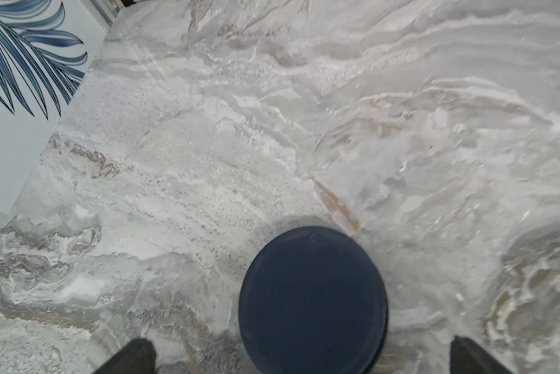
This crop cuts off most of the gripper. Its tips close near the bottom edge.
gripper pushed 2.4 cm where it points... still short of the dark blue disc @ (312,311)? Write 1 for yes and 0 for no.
1
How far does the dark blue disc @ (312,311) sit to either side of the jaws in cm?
right 0.5
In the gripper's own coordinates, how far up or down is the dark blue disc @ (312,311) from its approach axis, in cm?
down 3.9
